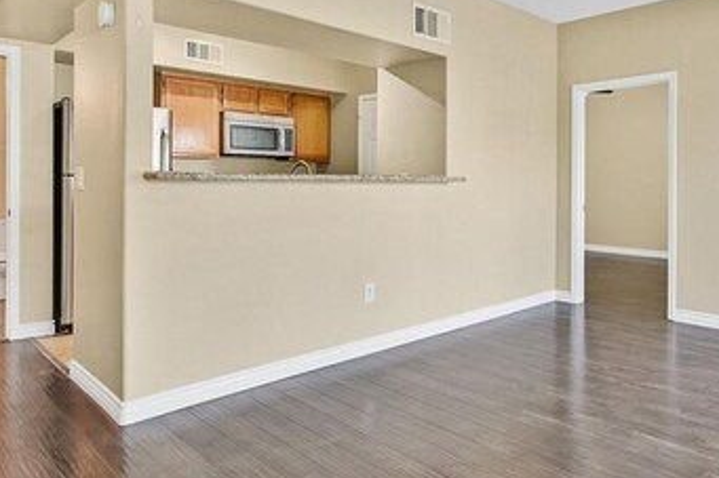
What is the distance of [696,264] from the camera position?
4391 mm

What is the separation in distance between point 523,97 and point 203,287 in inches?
131

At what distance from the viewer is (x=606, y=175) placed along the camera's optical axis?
8711mm

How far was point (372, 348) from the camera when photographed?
4.09 meters

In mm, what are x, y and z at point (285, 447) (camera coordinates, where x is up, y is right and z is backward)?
(-935, -304, -2768)

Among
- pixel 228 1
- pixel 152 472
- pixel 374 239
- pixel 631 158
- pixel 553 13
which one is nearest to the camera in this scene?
pixel 152 472

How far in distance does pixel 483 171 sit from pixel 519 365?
1.77m

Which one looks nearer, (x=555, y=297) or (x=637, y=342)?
(x=637, y=342)

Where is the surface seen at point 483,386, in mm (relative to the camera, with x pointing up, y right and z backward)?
(-867, 758, -3370)

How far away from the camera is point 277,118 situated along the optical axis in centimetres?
625

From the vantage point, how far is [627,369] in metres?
3.51

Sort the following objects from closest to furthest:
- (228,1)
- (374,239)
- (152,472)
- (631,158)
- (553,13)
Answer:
(152,472)
(228,1)
(374,239)
(553,13)
(631,158)

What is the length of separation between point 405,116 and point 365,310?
5.76ft

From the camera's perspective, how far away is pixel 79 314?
3710 mm

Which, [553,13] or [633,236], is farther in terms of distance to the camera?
[633,236]

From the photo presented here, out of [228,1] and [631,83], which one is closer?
[228,1]

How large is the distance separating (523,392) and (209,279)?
188cm

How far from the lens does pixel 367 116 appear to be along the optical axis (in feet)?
21.3

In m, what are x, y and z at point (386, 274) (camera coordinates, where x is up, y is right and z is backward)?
(-0.25, 0.23, -4.16)

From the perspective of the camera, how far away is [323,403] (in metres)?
3.25

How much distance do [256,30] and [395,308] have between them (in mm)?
2156

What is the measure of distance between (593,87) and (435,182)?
210 centimetres

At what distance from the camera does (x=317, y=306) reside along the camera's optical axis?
150 inches
